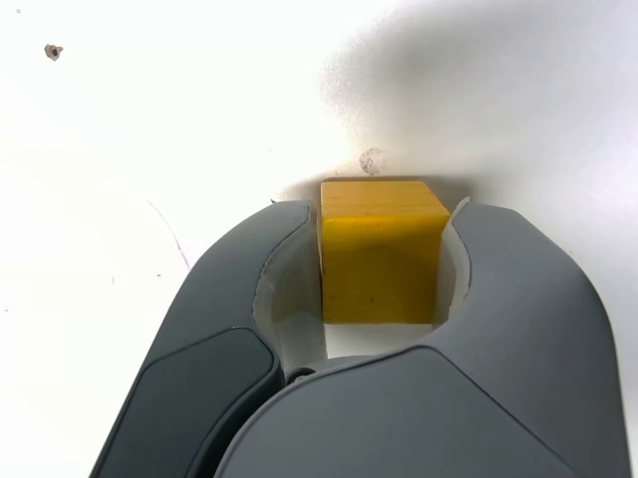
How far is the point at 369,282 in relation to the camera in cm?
11.4

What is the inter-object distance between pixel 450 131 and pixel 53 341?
0.702 feet

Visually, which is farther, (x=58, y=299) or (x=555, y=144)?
(x=58, y=299)

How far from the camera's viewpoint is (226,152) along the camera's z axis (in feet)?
0.513

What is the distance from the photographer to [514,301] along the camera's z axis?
7.0 centimetres

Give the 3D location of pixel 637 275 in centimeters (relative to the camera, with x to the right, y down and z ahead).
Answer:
(14.4, 1.6, 17.3)

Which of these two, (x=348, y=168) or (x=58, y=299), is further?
(x=58, y=299)

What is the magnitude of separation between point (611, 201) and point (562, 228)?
0.069 ft

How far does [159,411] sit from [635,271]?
0.201 metres

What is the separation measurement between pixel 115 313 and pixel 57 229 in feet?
0.155

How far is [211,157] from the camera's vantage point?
157mm

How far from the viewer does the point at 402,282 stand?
4.50 inches

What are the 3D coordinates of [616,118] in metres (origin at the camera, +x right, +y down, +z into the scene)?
(0.114, -0.046, 0.147)

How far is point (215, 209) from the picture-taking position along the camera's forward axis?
0.166 m

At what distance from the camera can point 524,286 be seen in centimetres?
7.3

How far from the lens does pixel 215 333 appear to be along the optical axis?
2.93 inches

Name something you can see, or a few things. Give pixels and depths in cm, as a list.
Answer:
- yellow cube (381,253): 11.1 cm

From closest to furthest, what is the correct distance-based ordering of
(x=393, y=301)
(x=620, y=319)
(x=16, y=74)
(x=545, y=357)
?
1. (x=545, y=357)
2. (x=393, y=301)
3. (x=16, y=74)
4. (x=620, y=319)
